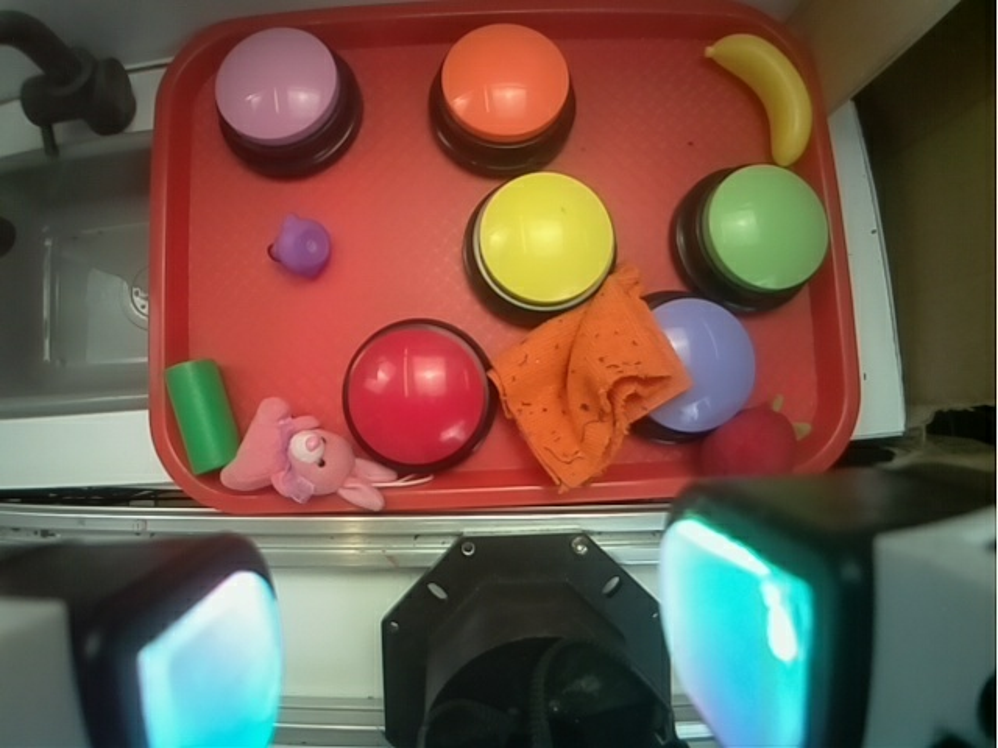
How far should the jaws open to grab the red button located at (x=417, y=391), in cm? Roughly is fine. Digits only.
8
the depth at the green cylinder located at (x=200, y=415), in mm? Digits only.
273
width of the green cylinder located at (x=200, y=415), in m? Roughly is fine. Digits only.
0.03
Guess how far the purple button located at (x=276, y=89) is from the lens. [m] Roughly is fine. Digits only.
0.28
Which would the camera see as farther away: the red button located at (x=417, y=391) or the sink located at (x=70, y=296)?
sink
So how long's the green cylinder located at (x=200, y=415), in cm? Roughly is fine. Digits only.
6
